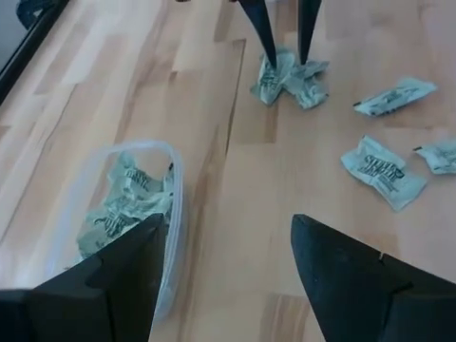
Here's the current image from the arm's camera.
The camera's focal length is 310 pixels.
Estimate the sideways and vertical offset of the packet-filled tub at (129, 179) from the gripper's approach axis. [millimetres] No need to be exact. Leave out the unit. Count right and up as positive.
-68, -32
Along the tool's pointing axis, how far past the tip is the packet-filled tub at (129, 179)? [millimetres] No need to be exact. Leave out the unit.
132
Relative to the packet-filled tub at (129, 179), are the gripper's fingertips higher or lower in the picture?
lower
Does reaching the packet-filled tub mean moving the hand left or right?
left
